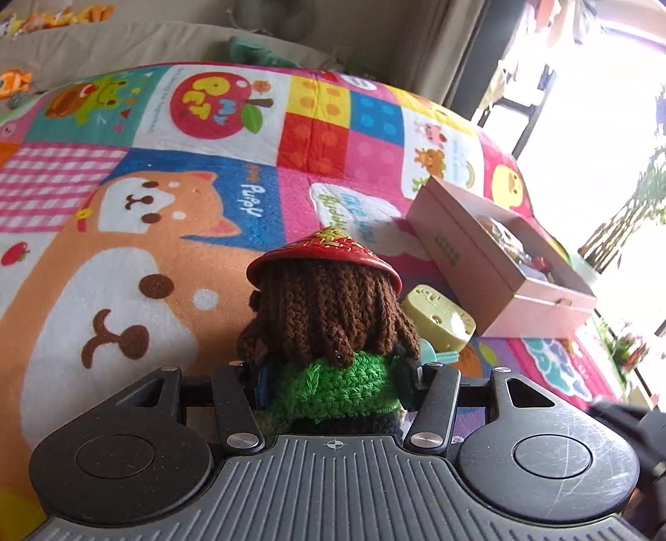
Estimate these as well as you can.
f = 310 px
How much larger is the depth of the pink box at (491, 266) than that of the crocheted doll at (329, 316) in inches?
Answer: 5.3
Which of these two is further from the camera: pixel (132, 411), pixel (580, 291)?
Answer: pixel (580, 291)
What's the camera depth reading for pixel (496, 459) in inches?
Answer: 2.0
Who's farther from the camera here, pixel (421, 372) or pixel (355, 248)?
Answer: pixel (355, 248)
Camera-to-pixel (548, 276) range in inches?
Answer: 14.2
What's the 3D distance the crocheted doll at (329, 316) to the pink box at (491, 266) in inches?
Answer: 7.7
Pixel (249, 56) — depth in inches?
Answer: 30.3
